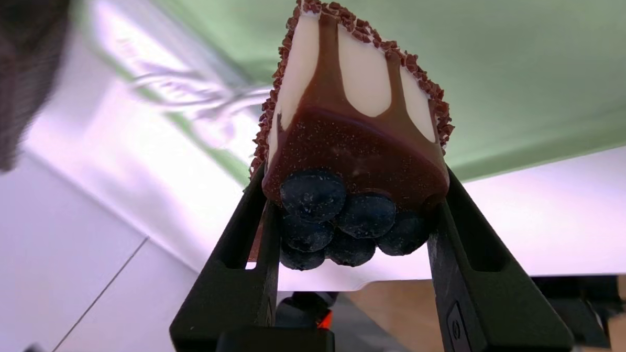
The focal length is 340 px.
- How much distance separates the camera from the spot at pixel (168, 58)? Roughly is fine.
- 9 inches
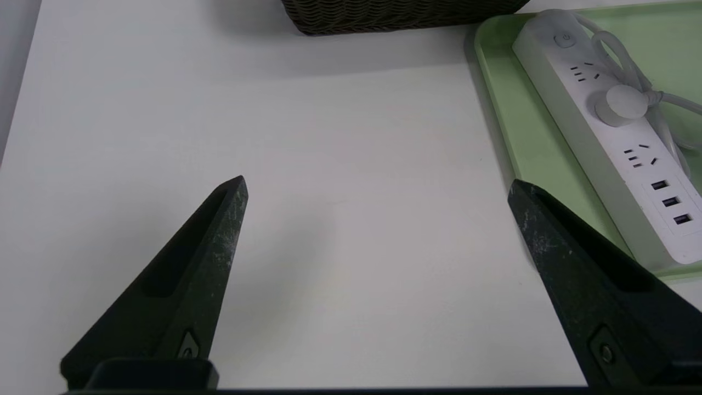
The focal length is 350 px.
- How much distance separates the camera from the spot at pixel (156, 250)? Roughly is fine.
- 11 inches
